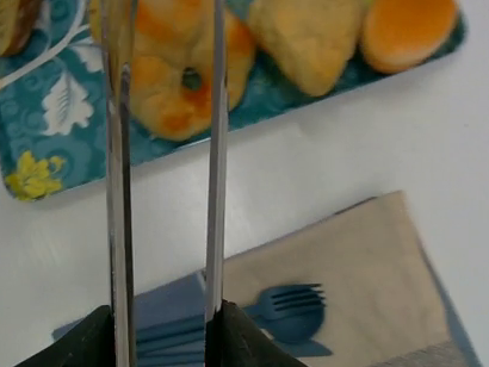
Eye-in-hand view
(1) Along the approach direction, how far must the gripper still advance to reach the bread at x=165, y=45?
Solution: 238 millimeters
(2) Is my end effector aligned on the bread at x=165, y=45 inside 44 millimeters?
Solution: yes
